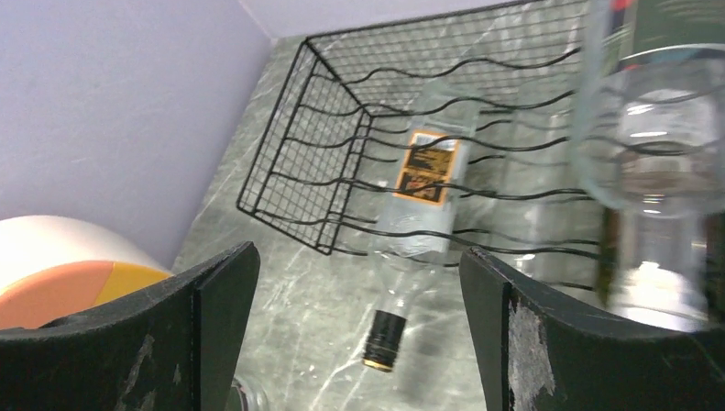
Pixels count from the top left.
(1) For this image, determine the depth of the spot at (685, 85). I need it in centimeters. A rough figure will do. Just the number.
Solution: 18
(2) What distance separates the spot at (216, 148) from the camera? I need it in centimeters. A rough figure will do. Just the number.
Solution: 69
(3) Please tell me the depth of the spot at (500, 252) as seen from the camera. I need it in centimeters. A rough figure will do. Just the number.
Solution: 38
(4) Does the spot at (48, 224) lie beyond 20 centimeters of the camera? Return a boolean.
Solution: true
